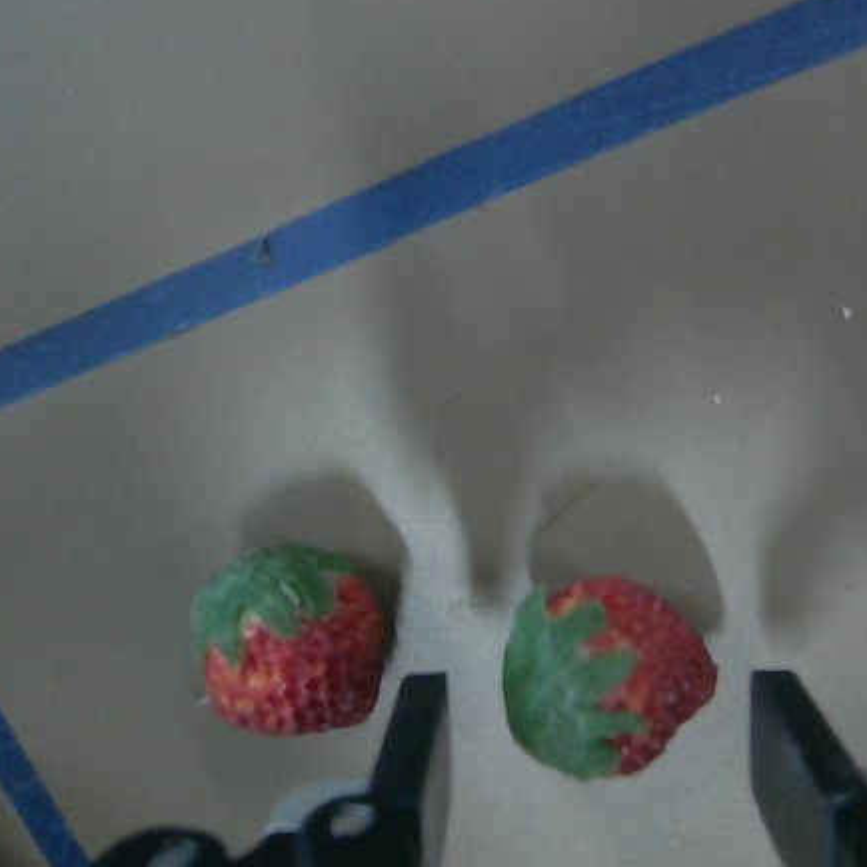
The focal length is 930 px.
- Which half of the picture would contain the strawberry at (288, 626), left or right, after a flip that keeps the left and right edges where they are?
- Left
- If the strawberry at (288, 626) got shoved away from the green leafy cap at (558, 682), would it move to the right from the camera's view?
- No
